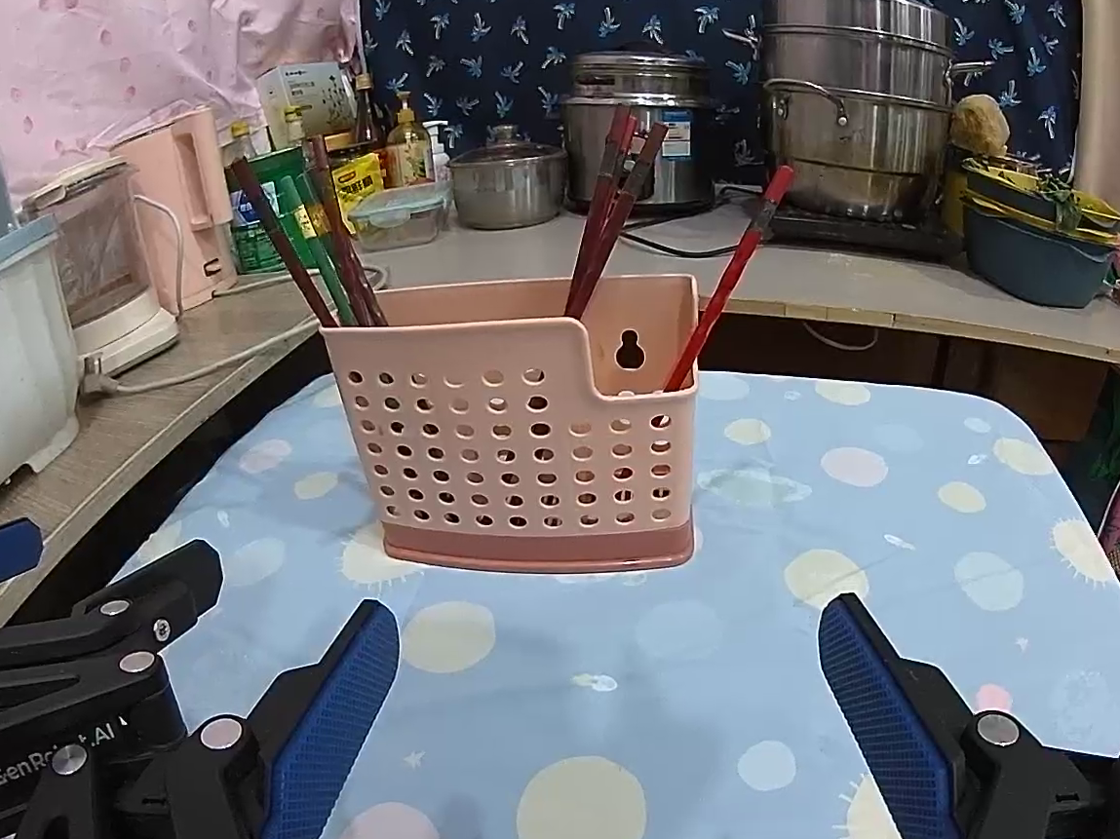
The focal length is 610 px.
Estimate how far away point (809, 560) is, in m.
0.324
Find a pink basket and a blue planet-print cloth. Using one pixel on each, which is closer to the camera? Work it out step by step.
Pink basket: pixel (517, 438), depth: about 28.7 cm
Blue planet-print cloth: pixel (608, 829), depth: about 20.6 cm
Comparison: 20.6 < 28.7
Closer: blue planet-print cloth
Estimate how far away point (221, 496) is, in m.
0.394
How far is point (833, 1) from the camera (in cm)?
55.4
